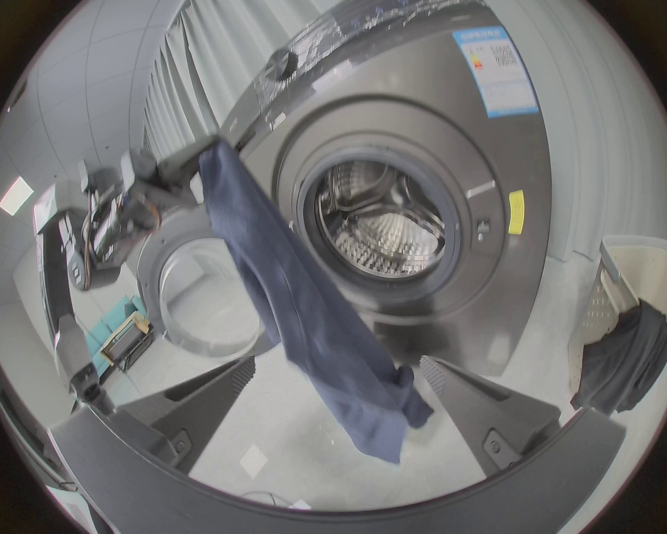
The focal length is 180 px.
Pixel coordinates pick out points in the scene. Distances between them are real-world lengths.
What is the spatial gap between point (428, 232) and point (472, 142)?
41.1cm

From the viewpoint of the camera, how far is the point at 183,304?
368 mm

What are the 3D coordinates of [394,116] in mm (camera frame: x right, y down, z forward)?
(77, -193, 183)

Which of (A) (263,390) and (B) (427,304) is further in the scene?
(A) (263,390)

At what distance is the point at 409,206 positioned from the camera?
523 millimetres

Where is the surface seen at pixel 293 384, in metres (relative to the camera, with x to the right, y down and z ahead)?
(-0.157, 0.458, 0.616)

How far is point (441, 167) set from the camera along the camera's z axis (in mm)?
196

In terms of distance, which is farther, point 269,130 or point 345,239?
point 345,239

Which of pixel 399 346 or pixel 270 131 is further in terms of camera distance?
pixel 399 346

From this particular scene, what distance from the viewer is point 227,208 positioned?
152 mm

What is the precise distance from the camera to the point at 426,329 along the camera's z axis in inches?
14.74

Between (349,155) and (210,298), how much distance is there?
1.437 ft

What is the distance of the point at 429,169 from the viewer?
205 millimetres

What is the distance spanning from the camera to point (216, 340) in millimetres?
428

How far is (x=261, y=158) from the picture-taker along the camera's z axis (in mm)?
328

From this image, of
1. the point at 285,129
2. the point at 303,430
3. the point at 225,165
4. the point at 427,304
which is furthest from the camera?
the point at 303,430

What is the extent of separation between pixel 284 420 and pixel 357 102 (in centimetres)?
83.7

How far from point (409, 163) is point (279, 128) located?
22.8cm

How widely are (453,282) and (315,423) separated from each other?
569 millimetres

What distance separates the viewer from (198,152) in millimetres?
140

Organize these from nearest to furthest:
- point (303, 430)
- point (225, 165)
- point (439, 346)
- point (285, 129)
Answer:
point (225, 165), point (285, 129), point (439, 346), point (303, 430)

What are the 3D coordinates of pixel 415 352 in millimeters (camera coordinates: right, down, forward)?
(225, 237, 448)

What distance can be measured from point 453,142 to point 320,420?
0.727 metres
